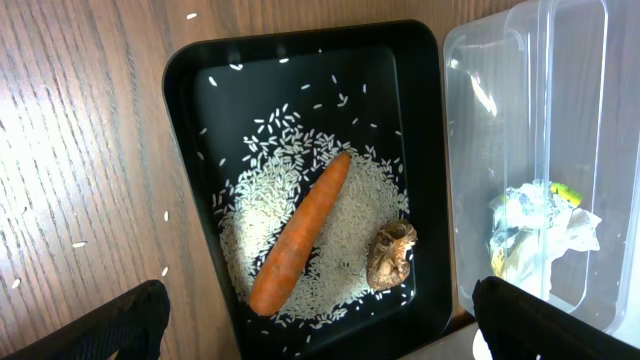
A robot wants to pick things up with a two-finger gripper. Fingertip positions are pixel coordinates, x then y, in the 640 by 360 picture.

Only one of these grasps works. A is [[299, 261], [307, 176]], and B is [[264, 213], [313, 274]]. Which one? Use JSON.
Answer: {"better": "B", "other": "finger_hits_object"}

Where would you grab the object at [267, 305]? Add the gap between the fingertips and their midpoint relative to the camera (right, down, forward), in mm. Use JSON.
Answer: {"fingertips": [[271, 215], [322, 237]], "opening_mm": 48, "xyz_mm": [-19, 36, 253]}

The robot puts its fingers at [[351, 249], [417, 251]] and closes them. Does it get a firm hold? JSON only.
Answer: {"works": false, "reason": "blocked"}

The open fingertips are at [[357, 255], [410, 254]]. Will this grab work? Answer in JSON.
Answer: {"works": true}

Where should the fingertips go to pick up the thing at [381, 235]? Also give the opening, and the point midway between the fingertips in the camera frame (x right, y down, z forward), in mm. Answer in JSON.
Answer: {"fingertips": [[374, 293], [398, 207]], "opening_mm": 82, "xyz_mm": [57, 63, 292]}

